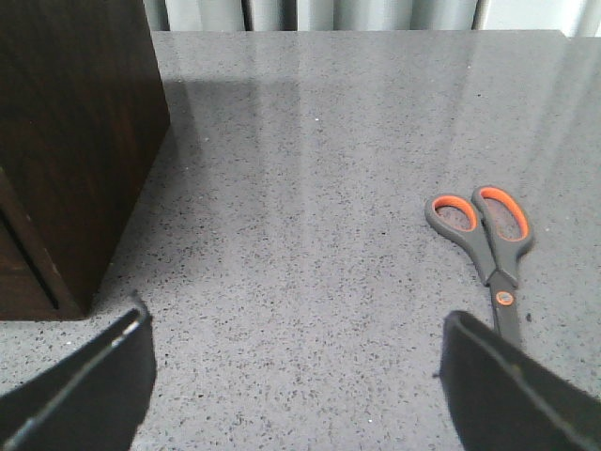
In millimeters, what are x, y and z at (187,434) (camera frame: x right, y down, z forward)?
(-64, 120, 254)

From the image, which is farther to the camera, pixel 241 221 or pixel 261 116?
pixel 261 116

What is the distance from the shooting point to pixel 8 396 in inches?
2.95

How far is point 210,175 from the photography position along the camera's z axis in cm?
42.5

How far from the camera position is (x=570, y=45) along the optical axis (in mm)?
619

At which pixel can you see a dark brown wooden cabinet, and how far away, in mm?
[75,140], 286 mm

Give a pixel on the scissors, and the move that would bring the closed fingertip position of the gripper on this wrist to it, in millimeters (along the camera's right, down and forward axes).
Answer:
(488,250), offset (135, -7, 221)

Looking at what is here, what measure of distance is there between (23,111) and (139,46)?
0.178m

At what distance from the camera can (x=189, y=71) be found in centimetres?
58.3

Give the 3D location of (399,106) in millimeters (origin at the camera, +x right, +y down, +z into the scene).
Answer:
(106, -121, 513)

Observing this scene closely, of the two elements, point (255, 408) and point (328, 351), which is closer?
point (255, 408)

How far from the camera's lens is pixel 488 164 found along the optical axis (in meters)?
0.431

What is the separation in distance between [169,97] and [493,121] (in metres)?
0.359

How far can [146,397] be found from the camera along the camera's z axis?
112 mm

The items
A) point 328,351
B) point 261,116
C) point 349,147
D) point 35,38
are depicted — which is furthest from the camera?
point 261,116

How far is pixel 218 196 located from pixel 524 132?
12.30 inches

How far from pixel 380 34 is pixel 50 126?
51.8cm

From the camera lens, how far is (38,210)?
25.0 cm

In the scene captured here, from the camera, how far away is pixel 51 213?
0.262 meters
